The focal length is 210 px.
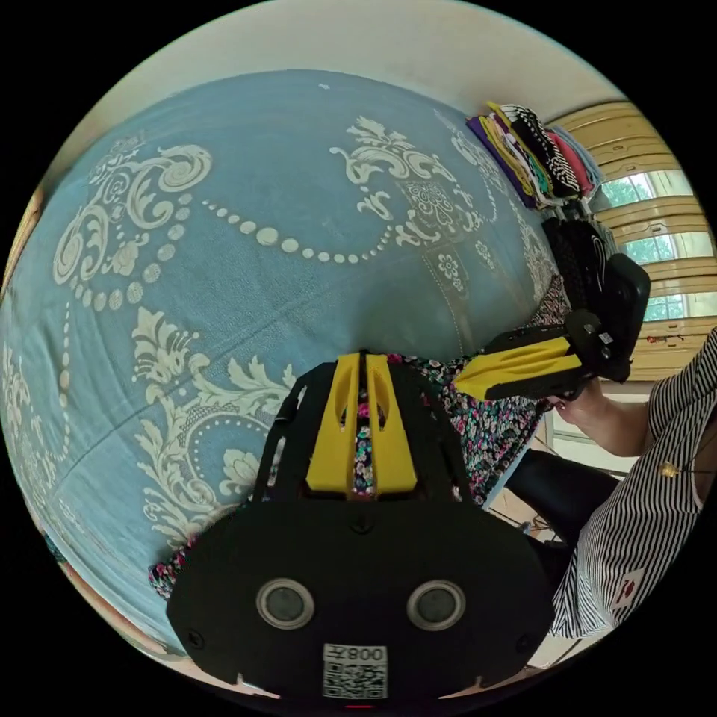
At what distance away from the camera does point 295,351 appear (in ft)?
0.61

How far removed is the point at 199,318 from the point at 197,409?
3.20 inches

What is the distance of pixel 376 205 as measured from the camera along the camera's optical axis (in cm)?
21.9

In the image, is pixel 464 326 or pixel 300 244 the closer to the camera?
pixel 300 244

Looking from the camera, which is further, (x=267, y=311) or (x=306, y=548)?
(x=267, y=311)

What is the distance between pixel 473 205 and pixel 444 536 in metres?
0.49

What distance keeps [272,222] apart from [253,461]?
0.23m

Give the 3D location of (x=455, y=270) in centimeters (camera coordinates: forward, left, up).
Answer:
(26.8, -13.8, 13.8)

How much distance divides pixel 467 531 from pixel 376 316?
201mm

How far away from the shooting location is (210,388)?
155mm

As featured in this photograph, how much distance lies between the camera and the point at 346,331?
0.20 metres

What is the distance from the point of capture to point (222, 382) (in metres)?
0.16

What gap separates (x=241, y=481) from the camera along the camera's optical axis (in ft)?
0.54

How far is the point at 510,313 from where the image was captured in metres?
0.33

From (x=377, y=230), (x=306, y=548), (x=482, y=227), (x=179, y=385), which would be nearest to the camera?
(x=306, y=548)

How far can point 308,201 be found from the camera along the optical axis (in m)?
0.18

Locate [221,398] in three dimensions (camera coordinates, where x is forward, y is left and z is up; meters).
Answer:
(0.159, 0.124, -0.029)

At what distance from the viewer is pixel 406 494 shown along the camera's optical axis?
0.06 m

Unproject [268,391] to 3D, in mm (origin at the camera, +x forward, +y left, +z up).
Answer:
(176, 83, -24)

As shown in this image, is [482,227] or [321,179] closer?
[321,179]

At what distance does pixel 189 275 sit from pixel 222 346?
0.255ft

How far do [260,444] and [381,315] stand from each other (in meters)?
0.18

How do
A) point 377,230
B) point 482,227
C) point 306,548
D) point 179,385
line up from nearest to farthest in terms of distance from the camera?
1. point 306,548
2. point 179,385
3. point 377,230
4. point 482,227
